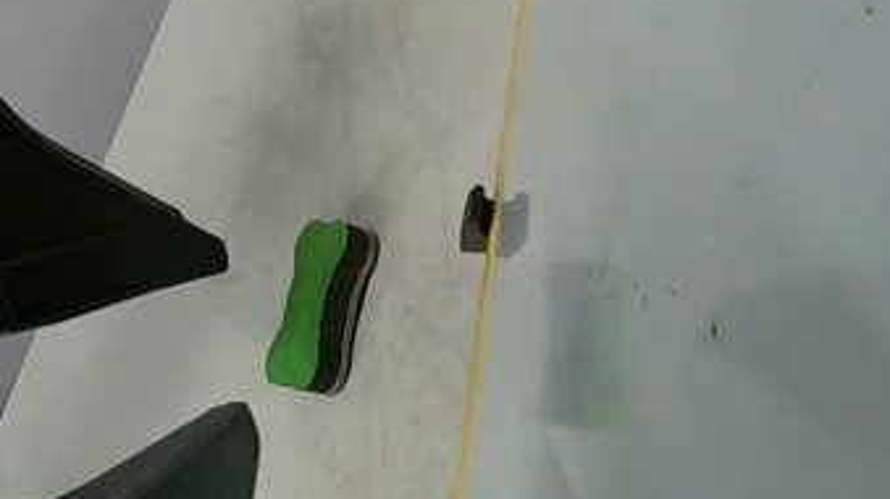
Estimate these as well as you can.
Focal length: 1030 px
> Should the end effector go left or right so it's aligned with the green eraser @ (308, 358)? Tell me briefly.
Confirmed: left.
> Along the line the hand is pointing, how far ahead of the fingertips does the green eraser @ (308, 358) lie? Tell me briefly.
16.7 cm more.
